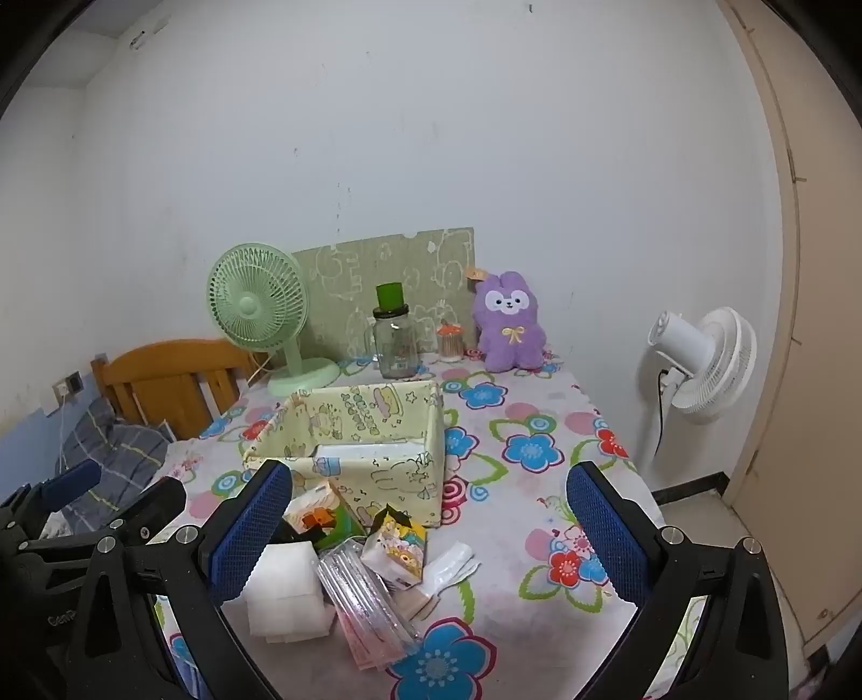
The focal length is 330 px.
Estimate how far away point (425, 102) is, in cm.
56.8
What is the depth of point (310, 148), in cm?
61.8
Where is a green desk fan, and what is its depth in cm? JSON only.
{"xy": [256, 290], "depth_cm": 52.8}
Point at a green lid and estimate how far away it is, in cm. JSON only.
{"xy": [390, 295], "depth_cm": 62.5}
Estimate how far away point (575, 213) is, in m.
0.651
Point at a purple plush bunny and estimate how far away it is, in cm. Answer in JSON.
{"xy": [504, 307], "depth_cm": 64.6}
